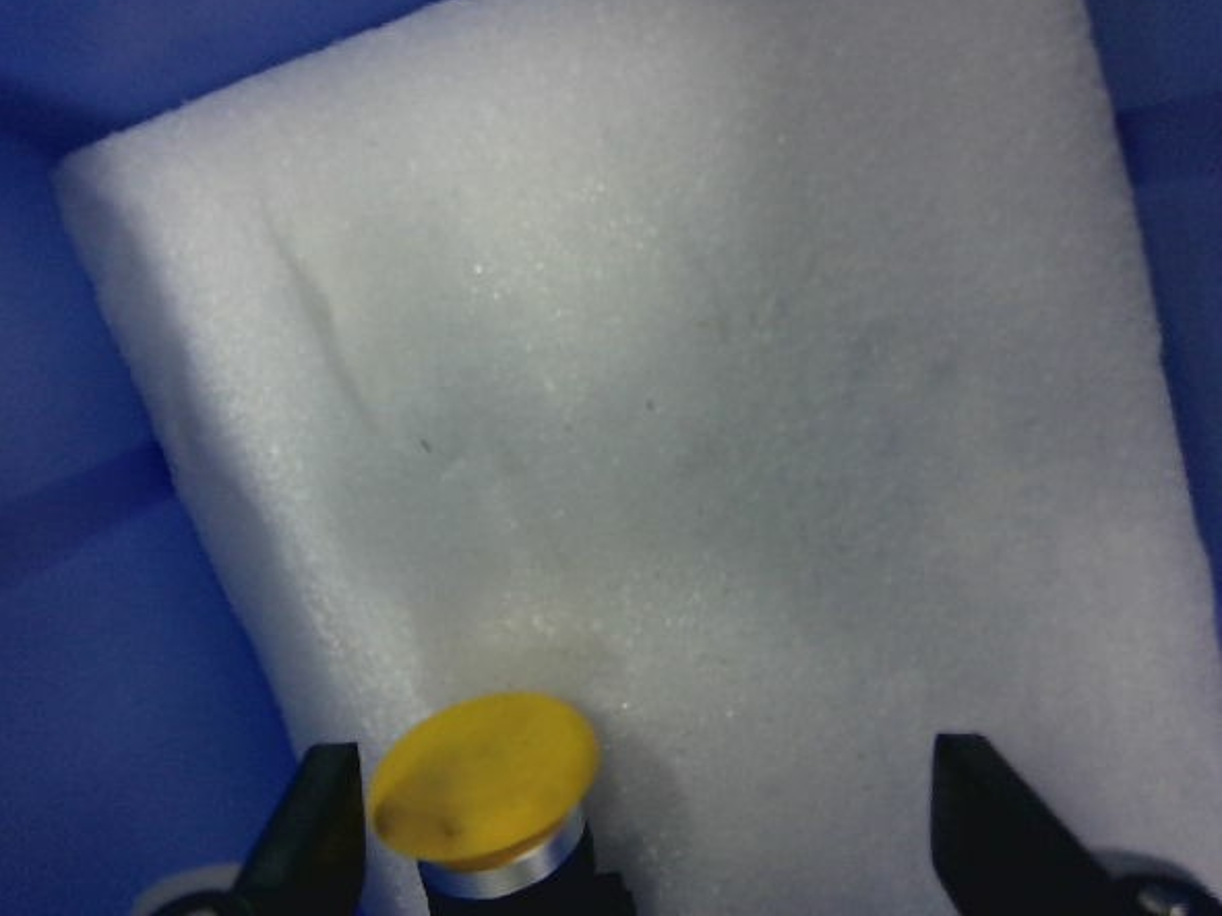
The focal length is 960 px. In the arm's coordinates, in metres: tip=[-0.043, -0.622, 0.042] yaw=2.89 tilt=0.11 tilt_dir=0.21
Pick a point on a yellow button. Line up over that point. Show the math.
Yellow button: pixel (480, 782)
Going straight down, the gripper lands at: (643, 721)
Error right in the picture: about -0.026 m
Error up in the picture: about -0.002 m
Picture right, in the arm's axes = (cos(yaw), sin(yaw)) = (cos(2.89), sin(2.89)) = (-0.969, 0.249)
Picture up, in the arm's axes = (-sin(yaw), cos(yaw)) = (-0.249, -0.969)
Move = error right * picture right + error up * picture up = -0.026 * (-0.969, 0.249) + (-0.002) * (-0.249, -0.969) = (0.026, -0.005) m
Goal = tip + move = (-0.043, -0.622) + (0.026, -0.005) = (-0.017, -0.627) m
Length of the move = sqrt(0.026^2 + (-0.005)^2) = 0.026 m
Lined up before moving (within 0.02 m)? 0.026 >= 0.02, so no
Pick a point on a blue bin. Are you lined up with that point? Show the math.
Blue bin: pixel (94, 749)
Going straight down, the gripper lands at: (643, 721)
Error right in the picture: about -0.082 m
Error up in the picture: about 0.012 m, after correcting for the viewing angle (in raw pixels, the point is below the landing spot)
Picture right, in the arm's axes = (cos(yaw), sin(yaw)) = (cos(2.89), sin(2.89)) = (-0.969, 0.249)
Picture up, in the arm's axes = (-sin(yaw), cos(yaw)) = (-0.249, -0.969)
Move = error right * picture right + error up * picture up = -0.082 * (-0.969, 0.249) + 0.012 * (-0.249, -0.969) = (0.076, -0.032) m
Goal = tip + move = (-0.043, -0.622) + (0.076, -0.032) = (0.033, -0.654) m
Length of the move = sqrt(0.076^2 + (-0.032)^2) = 0.082 m
Lined up (within 0.02 m)? 0.082 >= 0.02, so no
